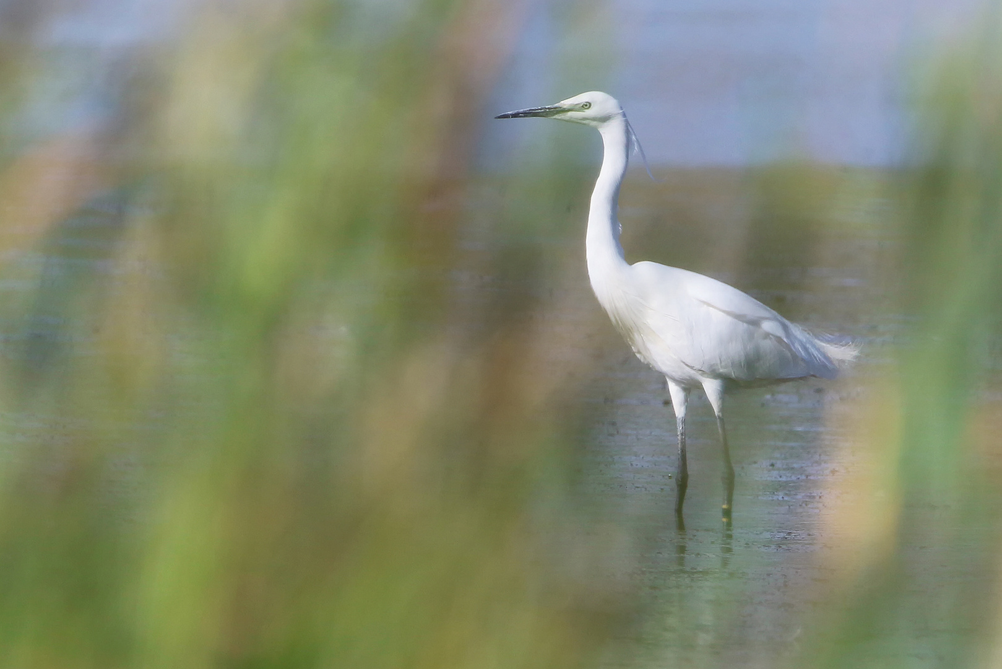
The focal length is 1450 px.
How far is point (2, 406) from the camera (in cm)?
168.1
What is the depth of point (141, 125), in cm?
151.9
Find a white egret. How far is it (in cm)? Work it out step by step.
Location: (683, 302)
Endpoints: (545, 106), (728, 518)
Size in the image = √((728 - 545)² + (518 - 106)²) = 451 px
Real size ≈ 54.0 cm
Depth = focal length · real size / size in the image = 1450 · 54.0 / 451 = 173.6 cm
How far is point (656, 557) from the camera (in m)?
1.546
